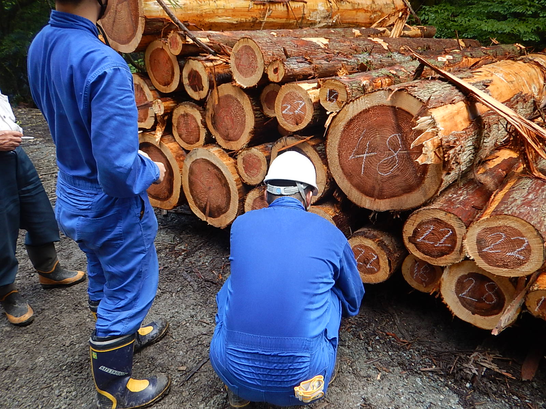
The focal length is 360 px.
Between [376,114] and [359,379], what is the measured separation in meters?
1.75

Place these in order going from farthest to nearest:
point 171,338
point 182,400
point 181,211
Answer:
1. point 181,211
2. point 171,338
3. point 182,400

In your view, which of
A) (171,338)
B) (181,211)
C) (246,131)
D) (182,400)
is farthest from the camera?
(181,211)

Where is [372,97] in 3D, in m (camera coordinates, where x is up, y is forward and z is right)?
(0.69, 2.32, 0.64)

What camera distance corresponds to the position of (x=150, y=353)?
252 centimetres

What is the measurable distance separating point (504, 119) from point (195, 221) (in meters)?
3.22

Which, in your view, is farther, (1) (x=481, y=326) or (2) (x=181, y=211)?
(2) (x=181, y=211)

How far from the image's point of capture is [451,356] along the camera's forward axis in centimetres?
254

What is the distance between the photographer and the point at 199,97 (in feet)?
11.0

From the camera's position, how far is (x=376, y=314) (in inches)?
115

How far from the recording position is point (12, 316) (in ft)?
8.98

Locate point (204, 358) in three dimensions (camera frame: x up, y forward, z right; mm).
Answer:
(-1069, 2494, -471)

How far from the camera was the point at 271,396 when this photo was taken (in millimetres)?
1766

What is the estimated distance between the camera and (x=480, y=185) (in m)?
2.54

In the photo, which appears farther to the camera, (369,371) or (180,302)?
(180,302)

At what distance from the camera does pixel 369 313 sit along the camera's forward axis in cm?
294

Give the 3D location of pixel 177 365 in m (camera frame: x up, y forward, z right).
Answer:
(-1.09, 2.43, -0.64)

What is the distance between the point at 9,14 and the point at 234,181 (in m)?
8.89

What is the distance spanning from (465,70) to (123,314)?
11.2 ft

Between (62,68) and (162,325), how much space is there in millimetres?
1855

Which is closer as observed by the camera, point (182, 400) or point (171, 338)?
point (182, 400)

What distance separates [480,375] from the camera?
240cm

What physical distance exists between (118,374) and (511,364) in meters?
2.55
